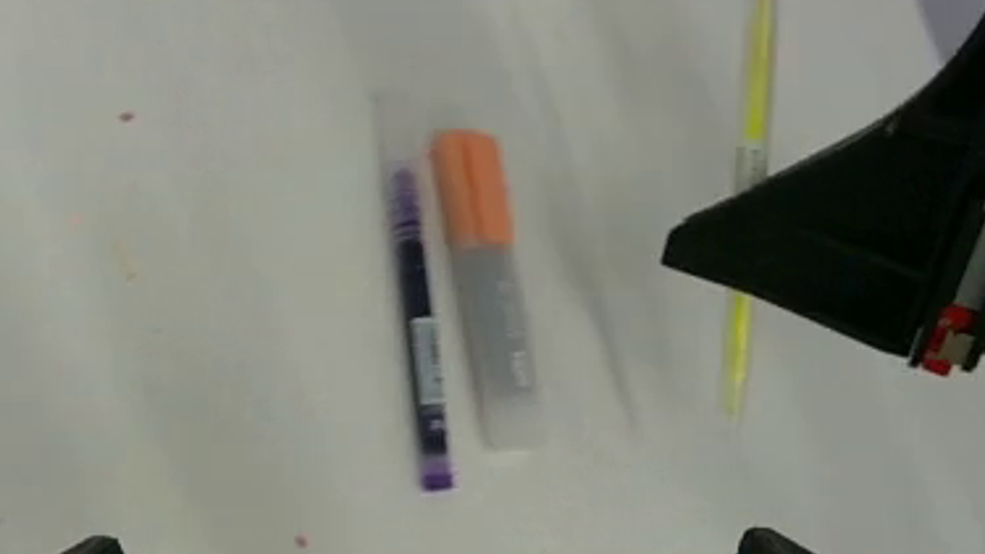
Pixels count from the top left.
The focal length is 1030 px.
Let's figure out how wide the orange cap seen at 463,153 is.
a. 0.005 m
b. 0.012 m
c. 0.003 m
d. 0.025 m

d

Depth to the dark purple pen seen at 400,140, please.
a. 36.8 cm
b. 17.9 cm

a

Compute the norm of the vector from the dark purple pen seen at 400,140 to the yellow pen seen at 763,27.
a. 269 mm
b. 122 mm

a

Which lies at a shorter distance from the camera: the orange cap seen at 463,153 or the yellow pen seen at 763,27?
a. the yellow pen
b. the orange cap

b

